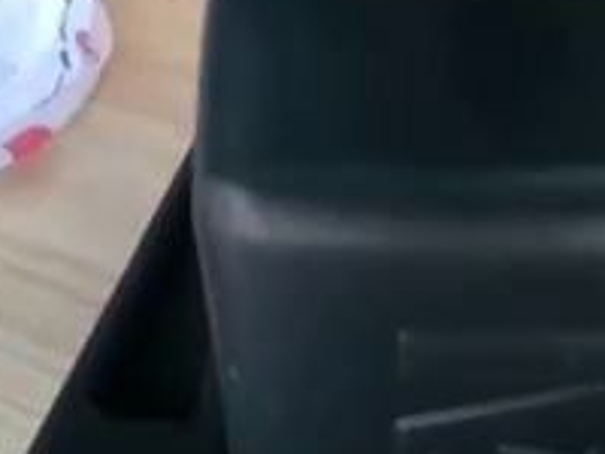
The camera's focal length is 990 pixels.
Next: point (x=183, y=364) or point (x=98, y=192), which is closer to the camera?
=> point (x=183, y=364)
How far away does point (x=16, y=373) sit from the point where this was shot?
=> 28.9 centimetres
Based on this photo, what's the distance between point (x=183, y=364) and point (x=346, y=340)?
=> 3.1 centimetres
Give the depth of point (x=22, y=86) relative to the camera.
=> 34.9 centimetres
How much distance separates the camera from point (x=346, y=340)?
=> 5.6 centimetres
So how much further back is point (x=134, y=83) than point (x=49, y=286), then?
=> 10.2 centimetres
